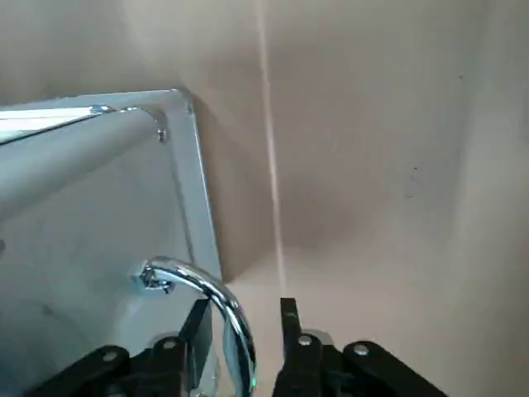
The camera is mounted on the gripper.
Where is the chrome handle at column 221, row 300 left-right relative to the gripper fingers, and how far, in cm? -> left by 1.2 cm
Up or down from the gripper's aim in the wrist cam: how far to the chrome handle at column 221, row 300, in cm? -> up by 0.6 cm
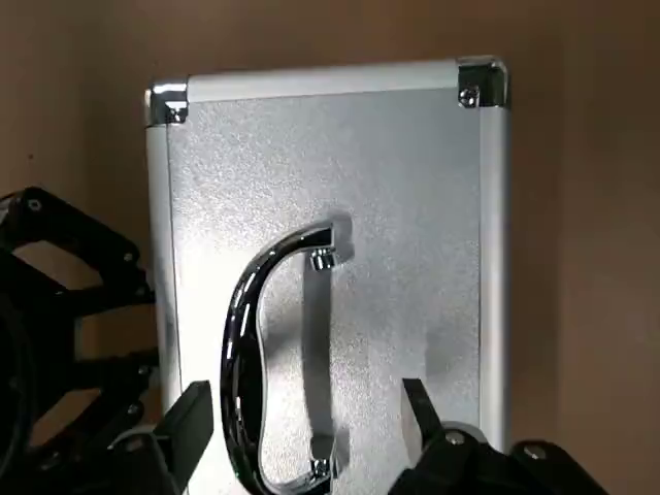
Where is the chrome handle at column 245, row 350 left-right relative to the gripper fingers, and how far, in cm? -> left by 2.3 cm
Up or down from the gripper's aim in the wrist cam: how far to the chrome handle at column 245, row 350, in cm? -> up by 1.8 cm
